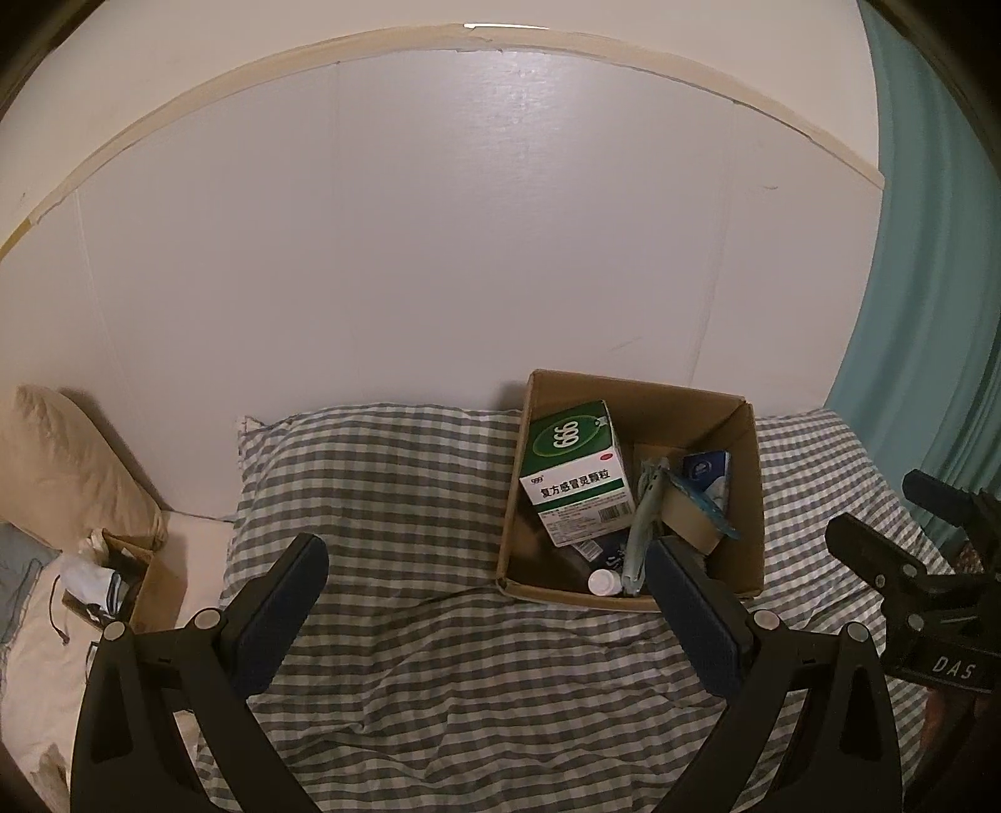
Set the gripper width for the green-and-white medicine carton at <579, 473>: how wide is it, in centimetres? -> 7.6 cm.
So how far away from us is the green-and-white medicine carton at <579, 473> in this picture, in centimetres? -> 27.3 cm.
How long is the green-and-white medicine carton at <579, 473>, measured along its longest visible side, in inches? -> 4.5 in.
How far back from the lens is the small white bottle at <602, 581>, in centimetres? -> 24.6 cm.
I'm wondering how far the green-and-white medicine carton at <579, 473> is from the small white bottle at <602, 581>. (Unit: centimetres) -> 8.0 cm.
